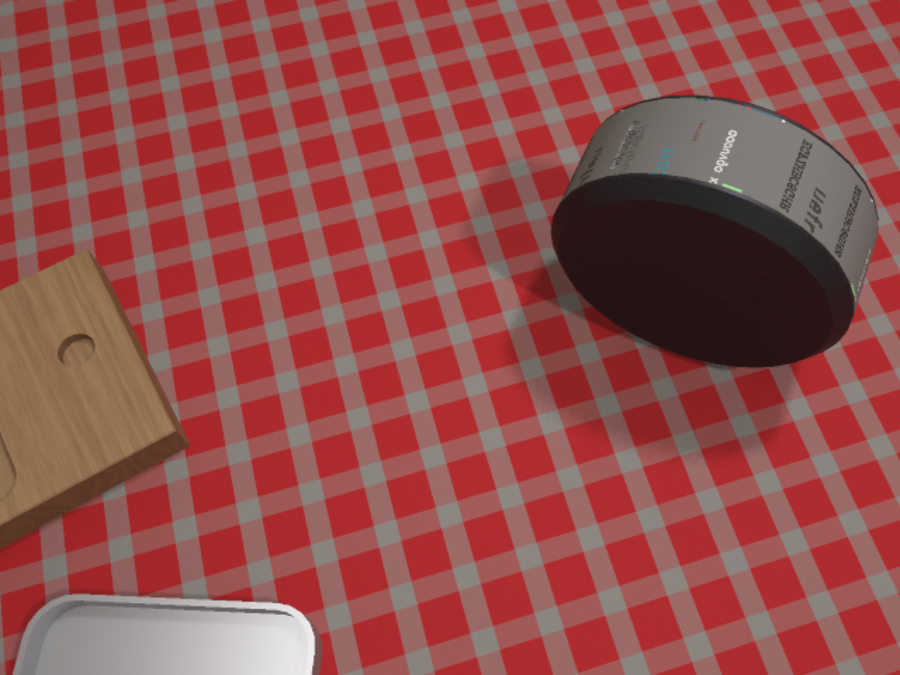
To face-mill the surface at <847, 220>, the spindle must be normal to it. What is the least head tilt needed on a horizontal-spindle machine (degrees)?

46°

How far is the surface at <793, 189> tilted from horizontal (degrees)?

22°

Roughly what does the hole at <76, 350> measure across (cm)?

1.1 centimeters

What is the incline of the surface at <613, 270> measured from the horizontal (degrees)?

90°

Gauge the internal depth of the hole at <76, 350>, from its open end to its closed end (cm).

0.4 centimeters

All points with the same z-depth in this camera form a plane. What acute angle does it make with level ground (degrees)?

26°

